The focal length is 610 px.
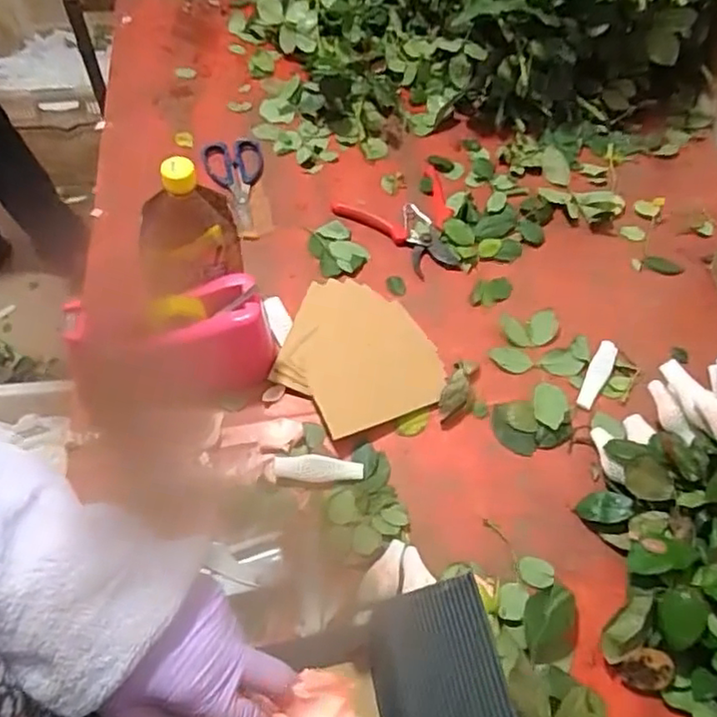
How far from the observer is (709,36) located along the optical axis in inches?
34.87

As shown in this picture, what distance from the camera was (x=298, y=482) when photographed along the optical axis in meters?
0.602

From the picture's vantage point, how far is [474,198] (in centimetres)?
80.2

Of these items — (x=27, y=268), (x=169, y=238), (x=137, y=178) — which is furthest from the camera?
(x=27, y=268)

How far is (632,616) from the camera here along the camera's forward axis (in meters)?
0.519

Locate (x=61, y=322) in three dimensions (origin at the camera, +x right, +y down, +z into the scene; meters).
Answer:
(-0.747, -0.091, 1.541)

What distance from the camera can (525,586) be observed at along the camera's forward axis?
0.562m

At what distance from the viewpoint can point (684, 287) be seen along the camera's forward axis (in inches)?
29.98

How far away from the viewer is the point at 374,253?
75.8cm

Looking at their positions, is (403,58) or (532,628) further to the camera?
(403,58)

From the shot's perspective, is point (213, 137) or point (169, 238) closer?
point (169, 238)

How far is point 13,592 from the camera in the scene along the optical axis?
0.312 m

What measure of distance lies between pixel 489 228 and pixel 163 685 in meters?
0.627

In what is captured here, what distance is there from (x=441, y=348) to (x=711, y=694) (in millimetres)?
393

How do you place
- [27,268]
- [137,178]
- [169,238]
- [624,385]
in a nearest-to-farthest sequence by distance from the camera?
[169,238] → [624,385] → [137,178] → [27,268]

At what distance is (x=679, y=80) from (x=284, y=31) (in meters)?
0.602

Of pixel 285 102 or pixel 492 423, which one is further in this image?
pixel 285 102

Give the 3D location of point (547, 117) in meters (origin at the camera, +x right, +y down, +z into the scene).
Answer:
(0.272, -0.349, 0.888)

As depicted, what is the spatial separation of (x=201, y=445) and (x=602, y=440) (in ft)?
1.337

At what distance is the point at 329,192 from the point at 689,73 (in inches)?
22.97

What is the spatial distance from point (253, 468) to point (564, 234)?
1.619ft

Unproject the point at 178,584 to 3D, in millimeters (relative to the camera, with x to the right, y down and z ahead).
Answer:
(-98, 123, 335)

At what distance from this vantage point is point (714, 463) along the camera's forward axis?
554 mm
